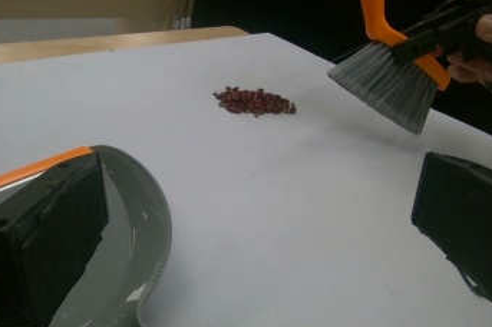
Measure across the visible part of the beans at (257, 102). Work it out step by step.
Physical size ≈ 11.0 cm
Endpoints: (216, 99), (295, 106)
Apparent size = √((295 - 216)² + (106 - 99)²) = 79 px
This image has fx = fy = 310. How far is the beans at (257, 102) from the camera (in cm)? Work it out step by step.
Distance from the camera = focal length × physical size / apparent size = 310 × 11.0 / 79 = 43.2 cm
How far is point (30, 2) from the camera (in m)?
1.334
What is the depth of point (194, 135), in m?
0.318
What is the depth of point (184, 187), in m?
0.257
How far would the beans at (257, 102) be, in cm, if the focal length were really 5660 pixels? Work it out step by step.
Distance from the camera = focal length × physical size / apparent size = 5660 × 11.0 / 79 = 788.1 cm
